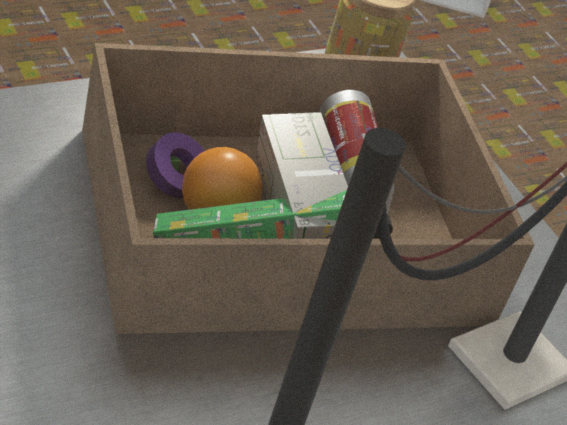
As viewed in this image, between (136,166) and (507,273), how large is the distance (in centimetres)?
41.7

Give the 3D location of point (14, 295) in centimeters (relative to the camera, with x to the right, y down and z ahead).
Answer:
(-25.7, 8.0, 122.6)

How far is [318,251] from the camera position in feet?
3.930

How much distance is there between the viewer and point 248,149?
145.8 centimetres

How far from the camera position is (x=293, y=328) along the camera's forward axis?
4.165ft

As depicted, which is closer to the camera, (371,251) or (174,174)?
(371,251)

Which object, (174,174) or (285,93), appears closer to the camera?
(174,174)

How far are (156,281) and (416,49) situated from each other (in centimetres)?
210.5

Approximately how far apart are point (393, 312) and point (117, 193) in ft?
0.989

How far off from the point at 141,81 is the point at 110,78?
0.034 m

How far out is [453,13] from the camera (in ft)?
10.970

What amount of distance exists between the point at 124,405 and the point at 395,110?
52.4 centimetres

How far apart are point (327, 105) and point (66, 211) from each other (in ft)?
0.984

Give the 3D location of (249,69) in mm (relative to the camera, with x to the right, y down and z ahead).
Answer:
(-38, -157, 1406)

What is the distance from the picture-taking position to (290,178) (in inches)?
50.36

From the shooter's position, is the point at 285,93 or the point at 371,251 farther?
the point at 285,93

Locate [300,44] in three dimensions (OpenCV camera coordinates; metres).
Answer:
(0.040, -0.405, 3.087)

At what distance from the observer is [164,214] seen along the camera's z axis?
50.41 inches

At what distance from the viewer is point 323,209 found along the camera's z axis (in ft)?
4.073

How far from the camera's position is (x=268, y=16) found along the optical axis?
10.320 feet

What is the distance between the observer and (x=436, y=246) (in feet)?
4.035

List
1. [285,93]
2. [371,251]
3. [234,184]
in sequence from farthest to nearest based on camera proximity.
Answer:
[285,93] → [234,184] → [371,251]

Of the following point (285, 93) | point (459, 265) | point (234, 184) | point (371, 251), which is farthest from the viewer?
point (285, 93)
